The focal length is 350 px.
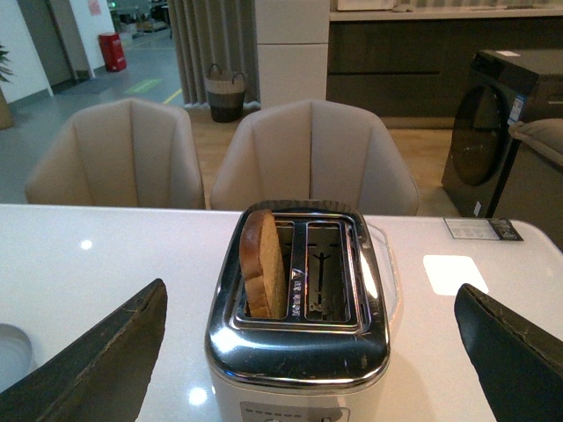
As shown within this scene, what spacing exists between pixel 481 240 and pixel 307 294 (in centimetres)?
52.0

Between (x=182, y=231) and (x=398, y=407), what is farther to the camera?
(x=182, y=231)

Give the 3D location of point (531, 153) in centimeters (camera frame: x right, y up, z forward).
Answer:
(107.1, 26.4, 148.5)

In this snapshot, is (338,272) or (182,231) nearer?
(338,272)

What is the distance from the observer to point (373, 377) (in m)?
0.261

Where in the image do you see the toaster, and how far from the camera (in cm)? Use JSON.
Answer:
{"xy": [299, 338], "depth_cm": 27.8}

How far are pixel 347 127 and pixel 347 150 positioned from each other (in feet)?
0.193

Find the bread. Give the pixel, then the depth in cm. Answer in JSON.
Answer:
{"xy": [261, 262], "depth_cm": 30.9}

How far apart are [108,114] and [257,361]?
91.5cm

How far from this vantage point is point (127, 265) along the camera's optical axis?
25.38 inches

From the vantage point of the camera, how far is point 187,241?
708 mm

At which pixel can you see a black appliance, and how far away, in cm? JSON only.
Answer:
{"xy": [506, 132], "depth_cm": 165.8}

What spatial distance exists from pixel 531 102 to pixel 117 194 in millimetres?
1690

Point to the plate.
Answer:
(10,351)

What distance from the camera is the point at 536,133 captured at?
54.55 inches

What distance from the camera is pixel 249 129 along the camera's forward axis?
2.890 ft

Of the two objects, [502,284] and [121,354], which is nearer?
[121,354]

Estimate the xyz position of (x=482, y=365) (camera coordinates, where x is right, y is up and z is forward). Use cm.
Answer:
(5.1, -3.8, 8.8)

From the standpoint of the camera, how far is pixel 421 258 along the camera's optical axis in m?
0.648

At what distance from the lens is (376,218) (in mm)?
768

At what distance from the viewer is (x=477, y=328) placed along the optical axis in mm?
90
